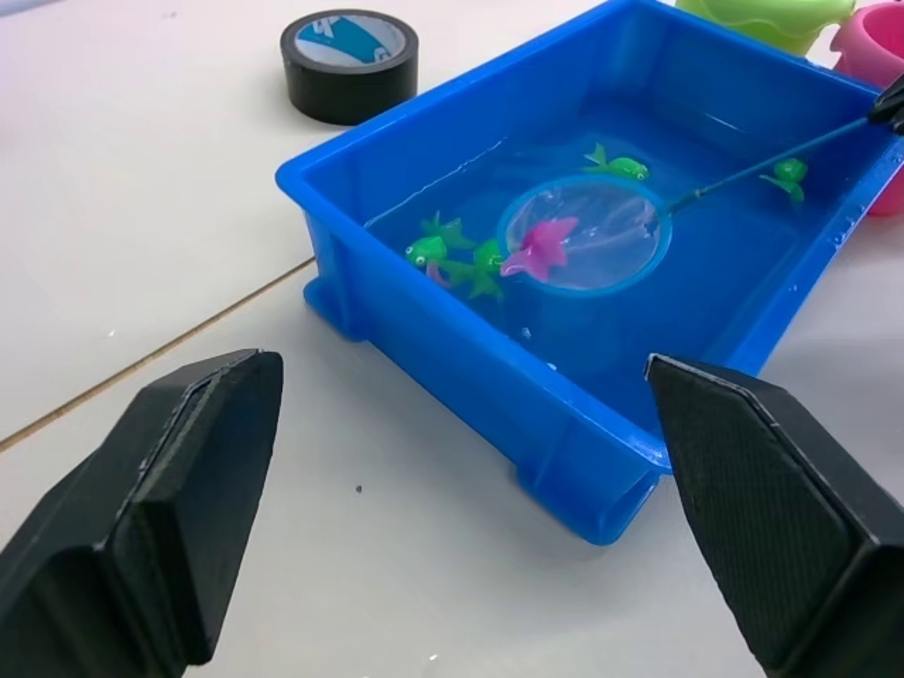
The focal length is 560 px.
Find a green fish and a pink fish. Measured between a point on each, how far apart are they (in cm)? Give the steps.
Green fish: pixel (449, 232), depth ≈ 26.6 cm
Pink fish: pixel (541, 253), depth ≈ 25.3 cm
Difference across the image ≈ 4.3 cm
Depth difference = 26.6 - 25.3 = 1.3 cm
Total distance = √(difference across the image² + depth difference²) = √(4.3² + 1.3²) = 4.5 cm
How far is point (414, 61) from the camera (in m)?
0.341
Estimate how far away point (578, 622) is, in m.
0.183
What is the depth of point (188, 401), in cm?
6.9
